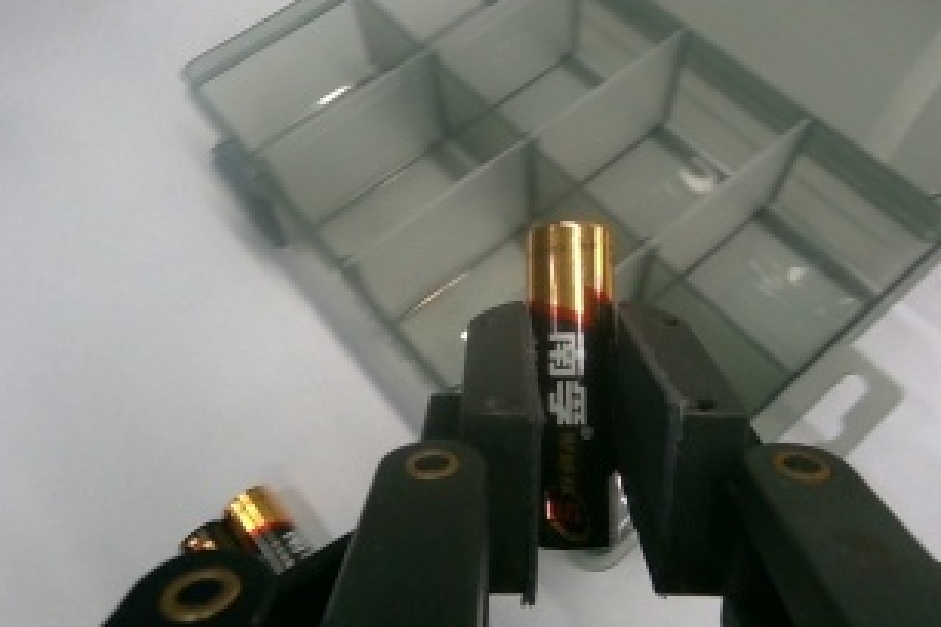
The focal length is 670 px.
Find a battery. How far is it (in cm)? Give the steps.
Location: (570, 265)
Opposite edges: (570, 222), (570, 548)
Apparent size = 548 - 222 = 326 px
Actual size ≈ 5.0 cm
Distance from the camera = focal length · actual size / apparent size = 670 · 5.0 / 326 = 10.3 cm
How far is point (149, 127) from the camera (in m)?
0.259
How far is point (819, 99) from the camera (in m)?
0.240
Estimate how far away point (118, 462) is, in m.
0.204
